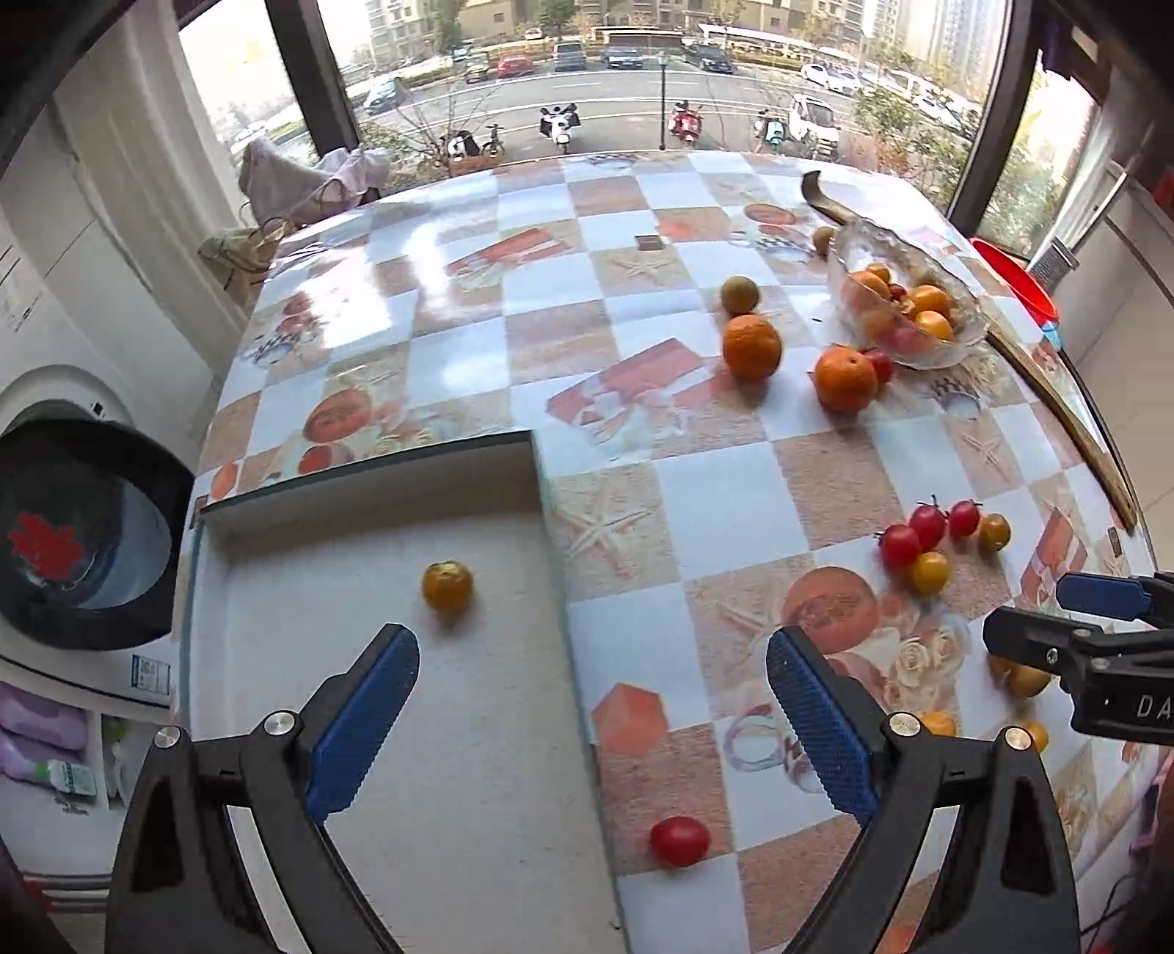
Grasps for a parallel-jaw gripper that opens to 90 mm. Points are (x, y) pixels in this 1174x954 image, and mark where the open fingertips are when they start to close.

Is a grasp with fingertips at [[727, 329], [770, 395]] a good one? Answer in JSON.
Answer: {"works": true}

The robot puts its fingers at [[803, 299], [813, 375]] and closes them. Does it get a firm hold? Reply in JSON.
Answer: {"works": false, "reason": "misses"}

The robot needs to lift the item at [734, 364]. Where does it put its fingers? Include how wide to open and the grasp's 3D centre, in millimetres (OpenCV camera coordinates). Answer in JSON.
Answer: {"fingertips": [[701, 346], [795, 378]], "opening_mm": 57, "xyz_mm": [90, -81, 241]}

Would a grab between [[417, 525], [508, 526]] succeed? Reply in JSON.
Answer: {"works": false, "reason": "misses"}

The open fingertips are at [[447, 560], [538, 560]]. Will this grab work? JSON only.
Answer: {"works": false, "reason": "finger_hits_object"}

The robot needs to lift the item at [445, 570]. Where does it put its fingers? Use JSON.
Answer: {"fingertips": [[415, 593], [503, 591]]}

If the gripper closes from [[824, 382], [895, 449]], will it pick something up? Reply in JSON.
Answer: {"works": false, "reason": "finger_hits_object"}

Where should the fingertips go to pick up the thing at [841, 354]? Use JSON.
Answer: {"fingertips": [[795, 363], [880, 420]]}

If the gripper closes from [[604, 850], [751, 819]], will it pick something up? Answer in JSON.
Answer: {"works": false, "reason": "blocked"}

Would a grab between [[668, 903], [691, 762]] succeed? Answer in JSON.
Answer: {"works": true}

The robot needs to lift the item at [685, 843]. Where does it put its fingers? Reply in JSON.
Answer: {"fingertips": [[672, 895], [680, 772]]}

